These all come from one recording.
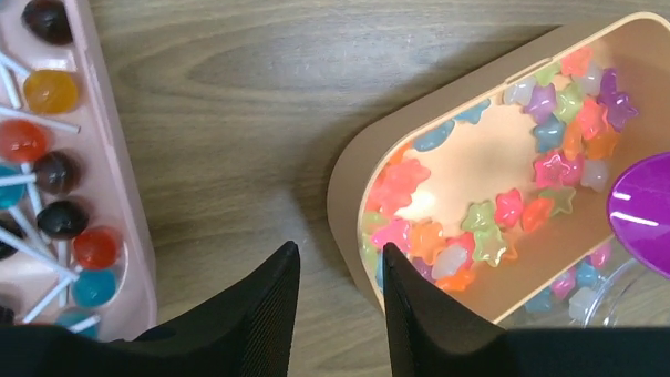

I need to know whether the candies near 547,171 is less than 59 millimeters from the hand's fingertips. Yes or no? no
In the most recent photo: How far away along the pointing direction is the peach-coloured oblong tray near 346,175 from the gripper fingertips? 34 millimeters
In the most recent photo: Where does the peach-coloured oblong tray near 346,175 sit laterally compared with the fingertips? 2 millimeters right
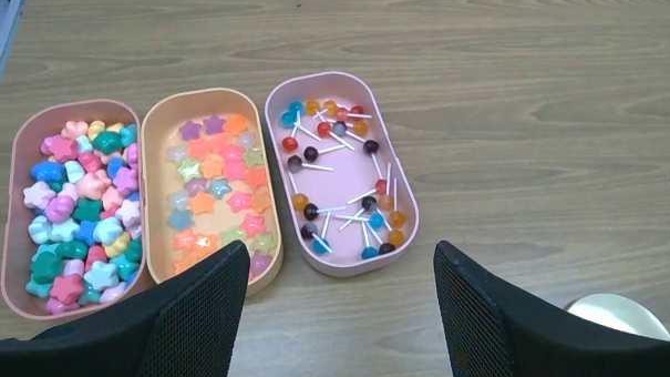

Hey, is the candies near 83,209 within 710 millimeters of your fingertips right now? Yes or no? yes
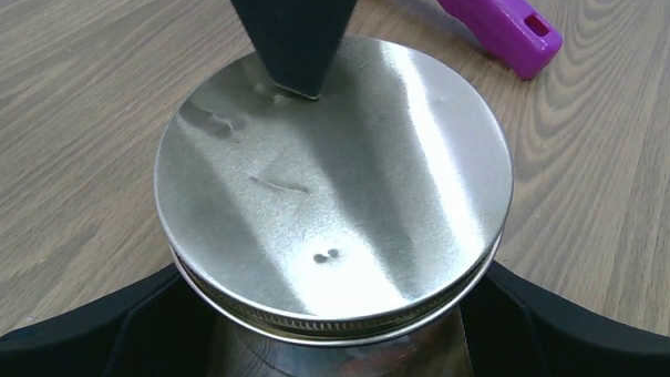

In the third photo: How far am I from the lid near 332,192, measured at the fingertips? 60 millimeters
